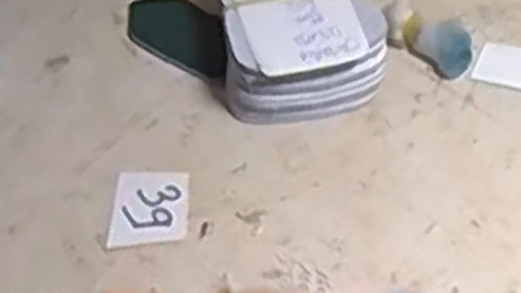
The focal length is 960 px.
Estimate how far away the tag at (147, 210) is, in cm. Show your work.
Edges: (111, 211), (189, 211)
Actual size: about 3.4 cm
Size in the image = 189 - 111 = 78 px
Depth = focal length * actual size / size in the image = 960 * 3.4 / 78 = 41.8 cm
